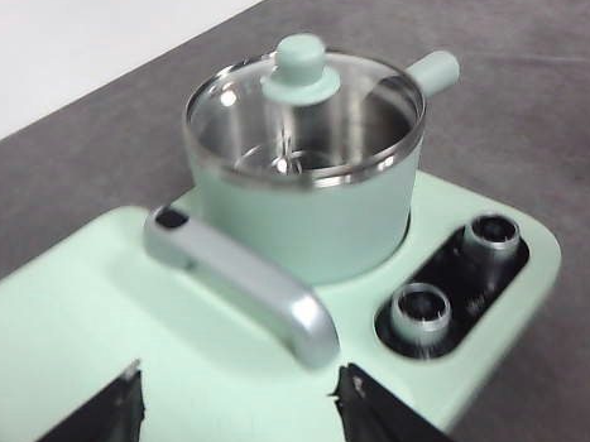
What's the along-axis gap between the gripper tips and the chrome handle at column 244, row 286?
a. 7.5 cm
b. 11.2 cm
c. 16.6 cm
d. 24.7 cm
c. 16.6 cm
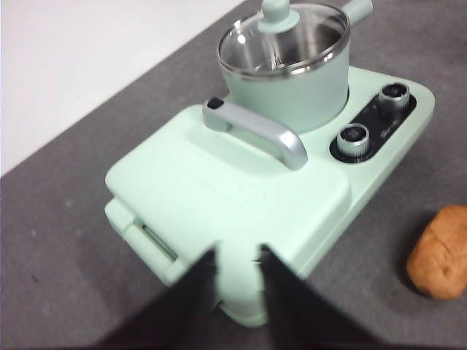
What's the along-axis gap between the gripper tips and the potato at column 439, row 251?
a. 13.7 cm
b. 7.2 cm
a. 13.7 cm
